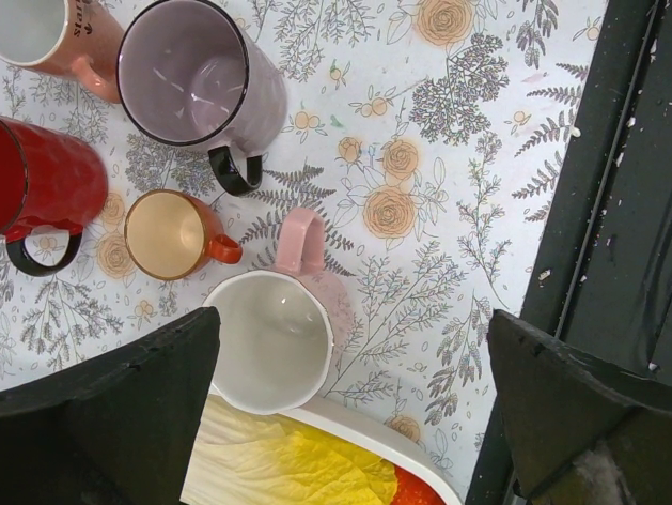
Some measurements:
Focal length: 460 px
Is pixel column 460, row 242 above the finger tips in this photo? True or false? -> True
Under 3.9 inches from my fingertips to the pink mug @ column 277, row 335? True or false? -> False
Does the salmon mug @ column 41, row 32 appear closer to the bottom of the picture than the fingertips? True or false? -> False
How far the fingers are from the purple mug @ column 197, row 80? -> 11.5 inches
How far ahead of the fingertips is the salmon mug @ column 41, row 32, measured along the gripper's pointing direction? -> 9.7 inches
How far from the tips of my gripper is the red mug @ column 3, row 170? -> 14.6 inches
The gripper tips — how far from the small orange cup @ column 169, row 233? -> 8.8 inches
